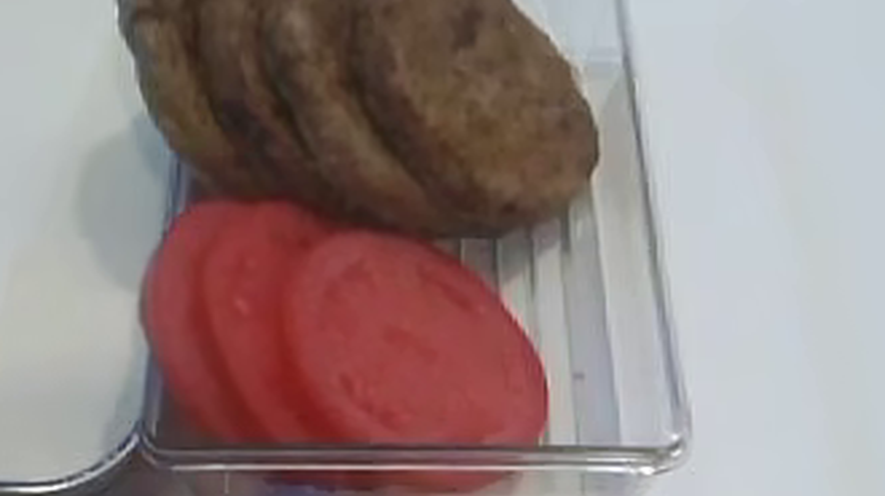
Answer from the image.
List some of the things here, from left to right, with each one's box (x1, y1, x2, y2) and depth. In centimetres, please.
1. red tomato slice: [142, 201, 252, 442]; 32.9 cm
2. red tomato slice: [201, 201, 333, 442]; 35.1 cm
3. red tomato slice: [282, 231, 547, 445]; 35.3 cm

